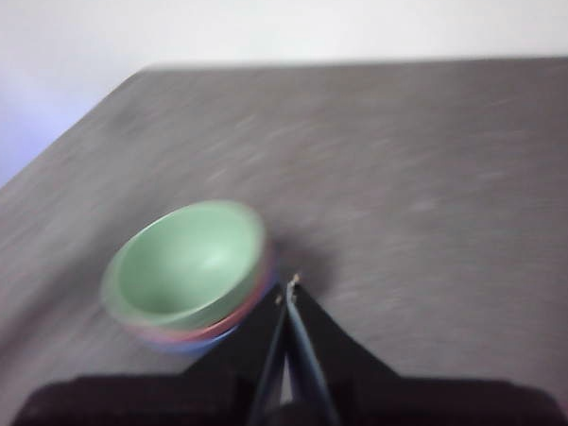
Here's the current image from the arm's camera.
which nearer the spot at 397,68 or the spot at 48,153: The spot at 397,68
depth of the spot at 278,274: 50 cm
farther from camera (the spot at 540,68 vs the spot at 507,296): The spot at 540,68
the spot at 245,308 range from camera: 38 cm
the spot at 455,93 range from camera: 64 cm
